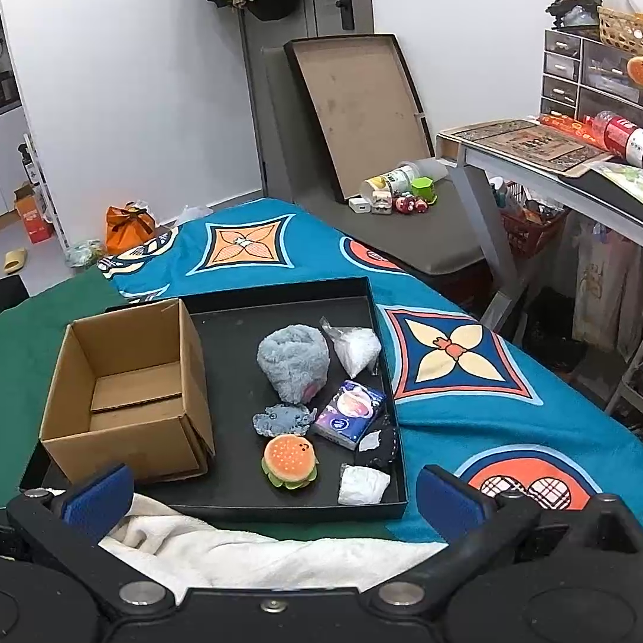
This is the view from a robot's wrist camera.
If pixels are streamed from the bottom row upward, does the fluffy grey-blue plush near (294, 361) arrive before the burger plush near (289, 461)?
(A) yes
(B) no
Answer: B
If the photo were flipped upside down, which of the white wad or the fluffy grey-blue plush near (294, 361) would end up nearer the top edge?
(A) the fluffy grey-blue plush
(B) the white wad
Answer: B
